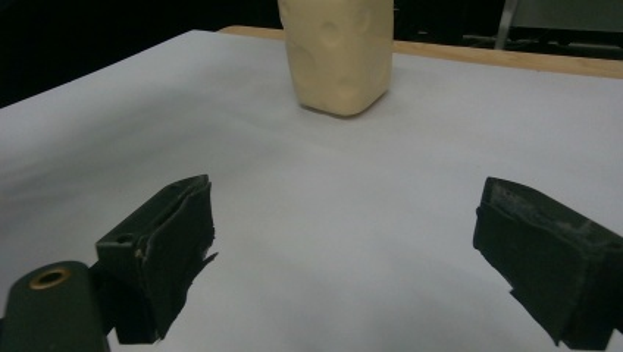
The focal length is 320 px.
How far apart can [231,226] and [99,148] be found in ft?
0.68

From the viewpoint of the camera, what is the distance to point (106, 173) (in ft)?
0.97

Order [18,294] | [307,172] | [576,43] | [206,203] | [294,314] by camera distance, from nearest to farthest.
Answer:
[18,294] → [206,203] → [294,314] → [307,172] → [576,43]

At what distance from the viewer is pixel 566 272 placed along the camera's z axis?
0.06m

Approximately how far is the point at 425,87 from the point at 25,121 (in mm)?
498

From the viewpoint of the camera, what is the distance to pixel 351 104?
294mm

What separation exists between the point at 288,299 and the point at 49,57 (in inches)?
27.23

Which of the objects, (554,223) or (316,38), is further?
(316,38)

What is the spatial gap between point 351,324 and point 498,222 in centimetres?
10.8

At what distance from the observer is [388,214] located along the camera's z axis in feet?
0.70

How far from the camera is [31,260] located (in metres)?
0.23

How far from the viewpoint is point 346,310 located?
0.17m

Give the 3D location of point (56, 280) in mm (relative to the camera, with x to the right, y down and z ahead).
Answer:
(-48, 20, 60)

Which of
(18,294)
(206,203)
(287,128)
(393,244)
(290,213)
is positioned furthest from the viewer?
(287,128)

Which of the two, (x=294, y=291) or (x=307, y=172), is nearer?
(x=294, y=291)

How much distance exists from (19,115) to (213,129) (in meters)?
0.31

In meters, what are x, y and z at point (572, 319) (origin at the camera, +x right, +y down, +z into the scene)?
(0.053, 0.029, 0.064)

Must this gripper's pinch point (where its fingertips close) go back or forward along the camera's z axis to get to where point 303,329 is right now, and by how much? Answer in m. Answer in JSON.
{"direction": "forward", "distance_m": 0.053}

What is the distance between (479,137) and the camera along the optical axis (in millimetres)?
263

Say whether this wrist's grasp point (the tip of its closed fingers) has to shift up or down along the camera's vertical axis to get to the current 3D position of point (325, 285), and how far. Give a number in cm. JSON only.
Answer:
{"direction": "down", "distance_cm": 5.4}

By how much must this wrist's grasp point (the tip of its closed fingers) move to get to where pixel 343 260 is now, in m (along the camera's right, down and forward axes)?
(0.011, 0.043, 0.081)

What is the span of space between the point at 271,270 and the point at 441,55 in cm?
38.8

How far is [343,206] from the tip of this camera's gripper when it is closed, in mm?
115

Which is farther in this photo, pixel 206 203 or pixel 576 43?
pixel 576 43

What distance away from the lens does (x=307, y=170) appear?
10.27 inches

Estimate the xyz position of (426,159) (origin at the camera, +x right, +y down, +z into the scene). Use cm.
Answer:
(9.2, -1.4, 25.1)

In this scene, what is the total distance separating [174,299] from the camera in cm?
7.4
